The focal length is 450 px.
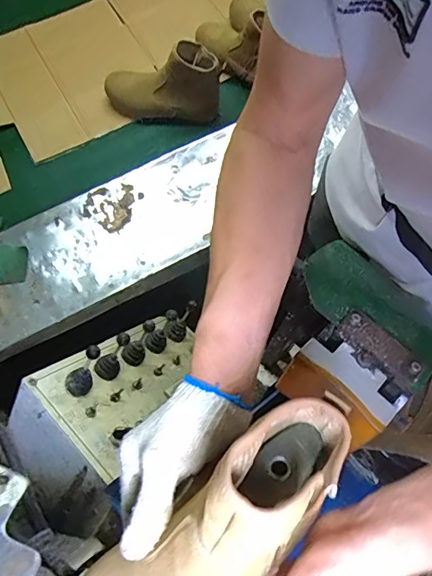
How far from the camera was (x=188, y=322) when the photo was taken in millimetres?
872

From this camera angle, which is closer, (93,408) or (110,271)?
(93,408)

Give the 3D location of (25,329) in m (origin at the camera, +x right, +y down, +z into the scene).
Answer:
(-0.342, 0.074, 0.810)

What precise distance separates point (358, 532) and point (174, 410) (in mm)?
155

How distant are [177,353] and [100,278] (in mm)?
199

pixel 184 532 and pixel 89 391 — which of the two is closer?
pixel 184 532

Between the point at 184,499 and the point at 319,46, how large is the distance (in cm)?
34.7

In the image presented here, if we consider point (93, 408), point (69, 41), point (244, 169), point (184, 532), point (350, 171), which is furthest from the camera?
point (69, 41)

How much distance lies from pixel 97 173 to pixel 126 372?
1.703ft

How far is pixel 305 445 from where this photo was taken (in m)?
0.32

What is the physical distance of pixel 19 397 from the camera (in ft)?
2.23

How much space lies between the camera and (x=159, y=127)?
1.02m

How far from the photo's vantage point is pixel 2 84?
3.486 feet

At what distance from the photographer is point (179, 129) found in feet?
3.36

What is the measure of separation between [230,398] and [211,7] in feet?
4.13

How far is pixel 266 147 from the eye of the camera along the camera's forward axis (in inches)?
15.87

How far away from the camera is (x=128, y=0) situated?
3.849ft

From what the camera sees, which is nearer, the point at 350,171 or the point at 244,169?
the point at 244,169

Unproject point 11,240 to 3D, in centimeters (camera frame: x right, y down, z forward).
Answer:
(-39.2, -9.0, 86.2)

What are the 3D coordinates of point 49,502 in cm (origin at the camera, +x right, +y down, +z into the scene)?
(-25.8, 33.1, 69.7)

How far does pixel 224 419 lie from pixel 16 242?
2.189 feet

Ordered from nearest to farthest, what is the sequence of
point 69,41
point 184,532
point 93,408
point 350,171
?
point 184,532
point 350,171
point 93,408
point 69,41

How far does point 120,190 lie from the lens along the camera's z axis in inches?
35.53
